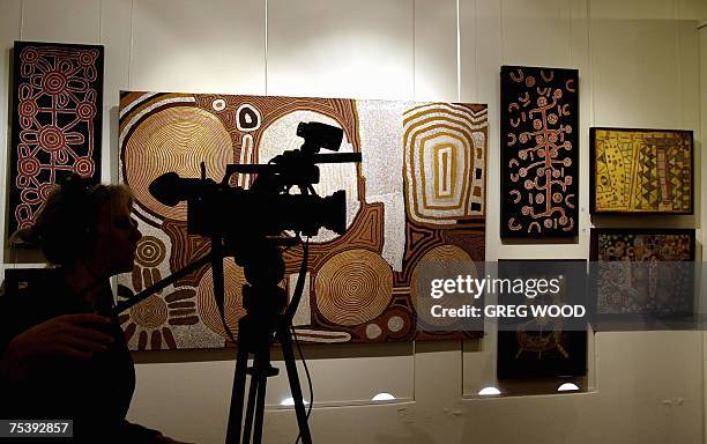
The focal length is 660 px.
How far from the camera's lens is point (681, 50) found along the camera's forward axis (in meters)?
2.33

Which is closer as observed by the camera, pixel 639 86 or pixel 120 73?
pixel 120 73

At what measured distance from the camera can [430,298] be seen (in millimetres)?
2100

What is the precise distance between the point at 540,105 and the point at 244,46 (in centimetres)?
98

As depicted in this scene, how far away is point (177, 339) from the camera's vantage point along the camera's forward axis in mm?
1942

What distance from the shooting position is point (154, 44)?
1.97m

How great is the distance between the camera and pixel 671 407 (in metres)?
2.29

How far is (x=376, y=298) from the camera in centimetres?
205

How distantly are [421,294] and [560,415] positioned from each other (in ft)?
2.14

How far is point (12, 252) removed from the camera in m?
1.88

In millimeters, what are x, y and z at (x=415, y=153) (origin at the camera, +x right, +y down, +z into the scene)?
(195, -216, 2092)

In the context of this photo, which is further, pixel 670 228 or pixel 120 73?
pixel 670 228

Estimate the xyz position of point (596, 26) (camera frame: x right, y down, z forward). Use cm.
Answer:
(83, -67, 227)

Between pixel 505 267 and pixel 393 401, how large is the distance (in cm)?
56

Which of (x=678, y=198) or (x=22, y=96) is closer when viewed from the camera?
(x=22, y=96)

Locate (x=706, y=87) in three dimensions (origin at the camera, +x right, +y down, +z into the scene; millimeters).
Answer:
(1228, -468, 2312)

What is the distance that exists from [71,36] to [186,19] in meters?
0.33

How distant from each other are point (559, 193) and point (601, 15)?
0.64 meters

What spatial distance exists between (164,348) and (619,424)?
1.52 meters

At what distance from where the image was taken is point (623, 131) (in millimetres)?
2260

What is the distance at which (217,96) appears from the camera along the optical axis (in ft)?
6.47
